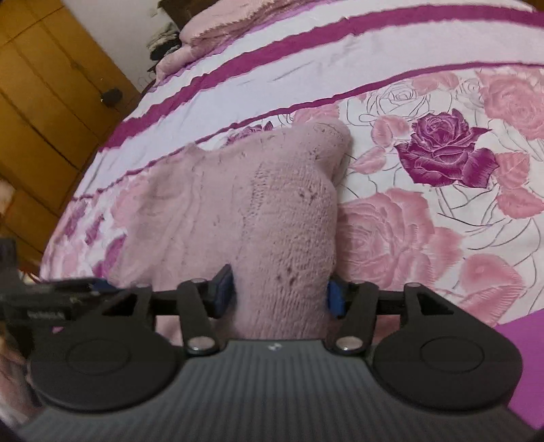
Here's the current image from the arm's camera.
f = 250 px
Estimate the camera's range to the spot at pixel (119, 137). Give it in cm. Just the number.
74.4

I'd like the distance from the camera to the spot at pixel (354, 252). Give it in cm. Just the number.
16.5

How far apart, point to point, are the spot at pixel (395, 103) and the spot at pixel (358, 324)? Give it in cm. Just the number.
24.2

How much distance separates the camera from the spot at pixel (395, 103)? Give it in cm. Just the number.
22.9

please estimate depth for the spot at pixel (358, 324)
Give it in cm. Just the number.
6.5

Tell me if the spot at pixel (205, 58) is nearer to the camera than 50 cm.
No.

